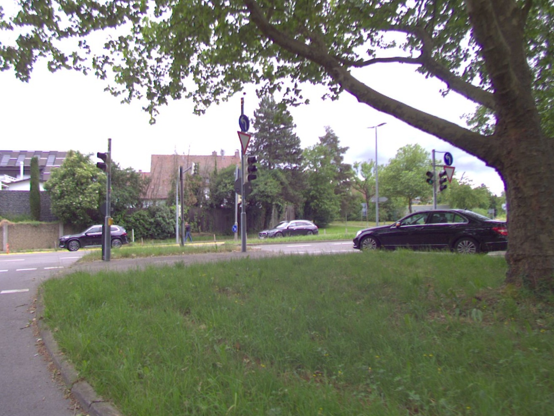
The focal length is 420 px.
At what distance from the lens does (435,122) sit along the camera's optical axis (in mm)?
6428

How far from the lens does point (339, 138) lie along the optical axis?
220 ft

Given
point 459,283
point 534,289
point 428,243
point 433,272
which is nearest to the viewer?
point 534,289

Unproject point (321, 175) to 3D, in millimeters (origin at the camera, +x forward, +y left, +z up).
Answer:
(58987, -5963, 4364)

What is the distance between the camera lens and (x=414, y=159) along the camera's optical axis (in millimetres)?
70453

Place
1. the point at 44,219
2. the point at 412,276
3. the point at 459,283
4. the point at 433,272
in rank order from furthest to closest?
the point at 44,219, the point at 433,272, the point at 412,276, the point at 459,283

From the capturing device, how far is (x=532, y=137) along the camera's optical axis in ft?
19.3

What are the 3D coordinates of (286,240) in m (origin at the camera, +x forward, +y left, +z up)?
(26.55, -0.54, -1.97)

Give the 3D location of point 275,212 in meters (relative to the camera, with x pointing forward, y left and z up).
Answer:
(52.01, 0.26, -0.57)

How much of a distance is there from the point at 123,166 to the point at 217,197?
36.9 feet

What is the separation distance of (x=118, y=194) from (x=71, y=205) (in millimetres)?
3894

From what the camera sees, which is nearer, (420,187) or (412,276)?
(412,276)

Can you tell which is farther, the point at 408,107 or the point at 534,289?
the point at 408,107

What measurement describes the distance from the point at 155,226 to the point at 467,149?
33422 millimetres

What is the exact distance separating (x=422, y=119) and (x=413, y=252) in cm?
476

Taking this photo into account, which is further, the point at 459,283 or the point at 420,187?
the point at 420,187

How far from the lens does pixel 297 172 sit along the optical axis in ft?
149

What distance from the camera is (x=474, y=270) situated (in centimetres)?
842

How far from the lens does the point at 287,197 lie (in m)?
45.8

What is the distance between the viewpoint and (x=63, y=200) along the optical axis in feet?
103

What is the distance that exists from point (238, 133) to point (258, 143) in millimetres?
32014

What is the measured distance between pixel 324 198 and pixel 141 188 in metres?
28.6

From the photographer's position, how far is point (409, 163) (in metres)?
70.5
